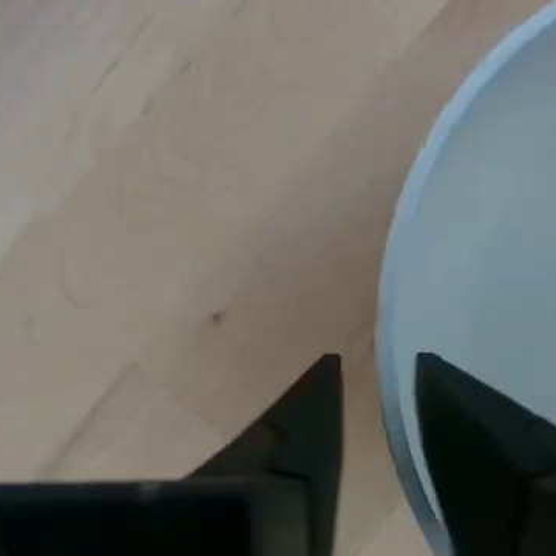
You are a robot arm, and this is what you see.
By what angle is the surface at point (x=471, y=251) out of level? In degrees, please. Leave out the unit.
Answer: 26
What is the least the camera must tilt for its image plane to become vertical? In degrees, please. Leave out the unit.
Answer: 89
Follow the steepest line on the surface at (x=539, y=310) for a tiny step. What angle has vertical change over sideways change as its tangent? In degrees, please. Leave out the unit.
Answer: 5
